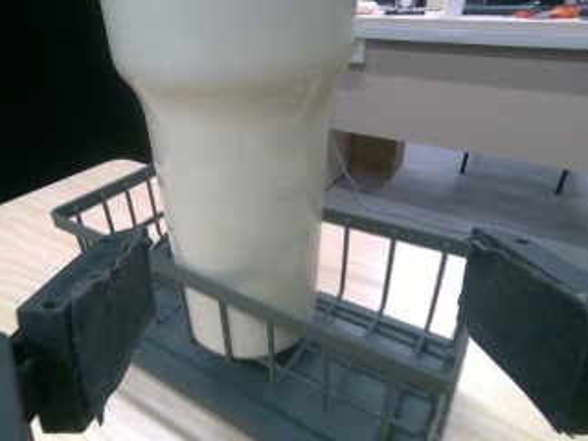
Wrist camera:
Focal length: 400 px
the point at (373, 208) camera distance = 179.4 cm
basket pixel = (313, 335)
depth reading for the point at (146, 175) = 28.5 cm
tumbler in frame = yes
